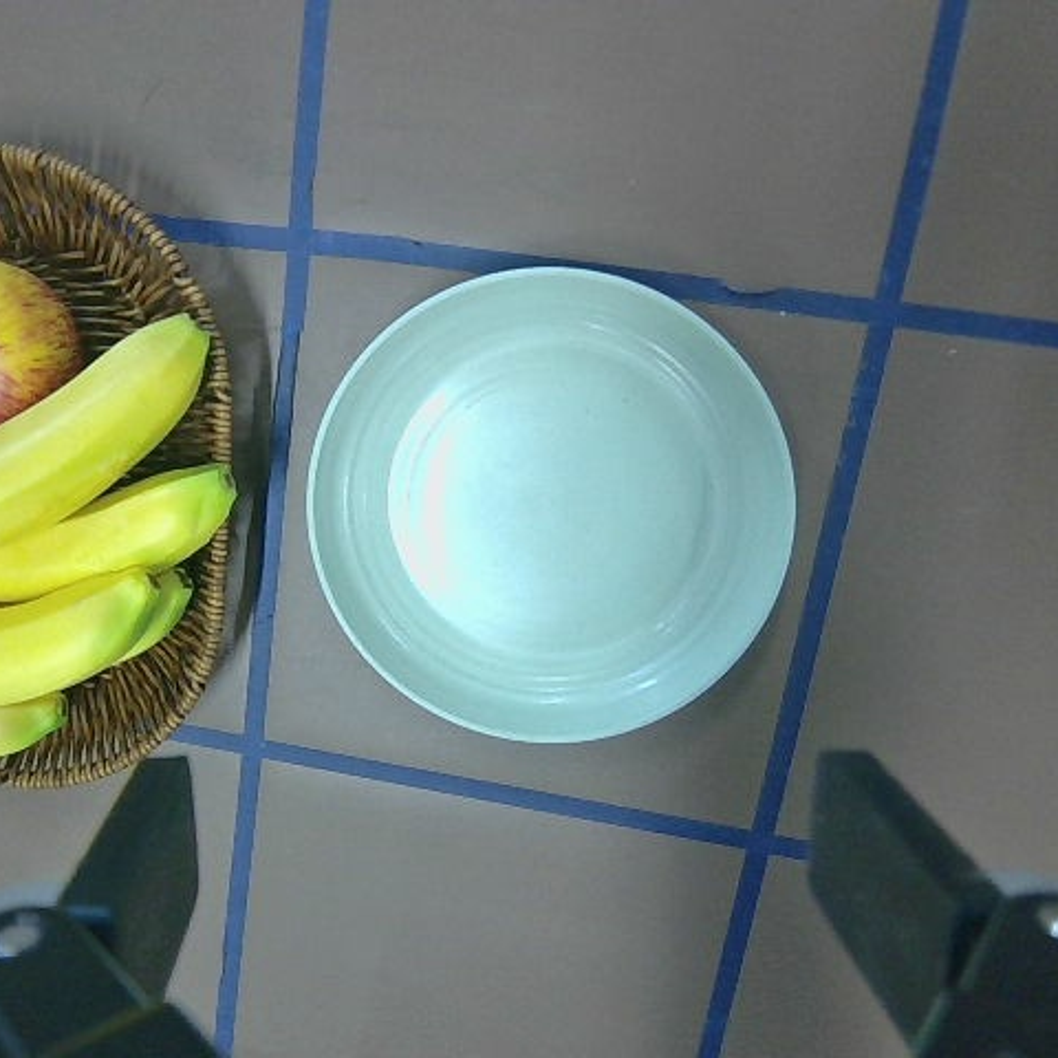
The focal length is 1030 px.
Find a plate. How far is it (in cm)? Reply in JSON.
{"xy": [554, 494], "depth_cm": 43.4}
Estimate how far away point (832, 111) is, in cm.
39.2
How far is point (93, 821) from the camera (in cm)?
51.4
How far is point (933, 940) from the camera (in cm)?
10.9
